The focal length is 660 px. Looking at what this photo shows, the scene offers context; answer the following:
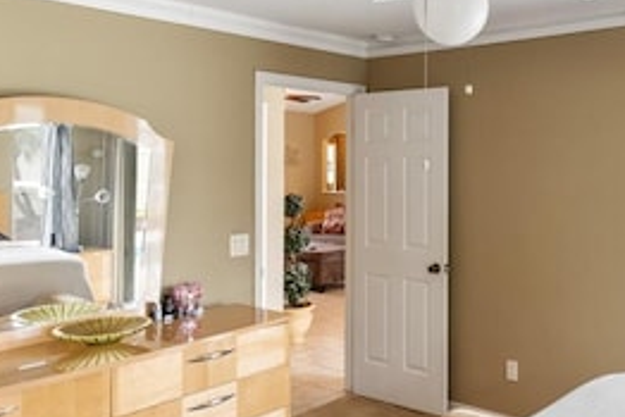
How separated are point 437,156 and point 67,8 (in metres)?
2.10

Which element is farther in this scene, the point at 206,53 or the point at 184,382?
the point at 206,53

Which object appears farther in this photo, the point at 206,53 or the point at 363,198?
the point at 363,198

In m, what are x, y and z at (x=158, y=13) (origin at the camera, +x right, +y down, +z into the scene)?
(-0.74, -1.02, 3.67)

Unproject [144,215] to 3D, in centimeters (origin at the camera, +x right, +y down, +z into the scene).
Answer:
(-79, 2, 366)

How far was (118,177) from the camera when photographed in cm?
358

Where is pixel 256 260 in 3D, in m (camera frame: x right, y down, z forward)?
(-0.28, 0.30, 4.17)

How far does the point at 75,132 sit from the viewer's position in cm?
342

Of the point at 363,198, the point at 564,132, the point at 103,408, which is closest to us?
the point at 103,408

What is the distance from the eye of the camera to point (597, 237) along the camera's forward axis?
341 cm

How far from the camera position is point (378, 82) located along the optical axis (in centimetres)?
459

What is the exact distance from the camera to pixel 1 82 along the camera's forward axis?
3.27 m

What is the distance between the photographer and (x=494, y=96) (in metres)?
3.86

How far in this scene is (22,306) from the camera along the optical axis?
3334 millimetres

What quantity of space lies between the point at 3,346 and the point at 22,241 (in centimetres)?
45

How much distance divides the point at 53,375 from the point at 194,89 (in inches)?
65.1

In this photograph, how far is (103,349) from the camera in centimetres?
317

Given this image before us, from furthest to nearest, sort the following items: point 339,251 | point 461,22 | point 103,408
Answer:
point 339,251, point 103,408, point 461,22

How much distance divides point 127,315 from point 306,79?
176 cm

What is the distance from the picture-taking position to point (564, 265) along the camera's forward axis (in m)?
3.57

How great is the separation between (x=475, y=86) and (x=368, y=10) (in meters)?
0.86

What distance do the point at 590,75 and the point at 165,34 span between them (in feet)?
7.50
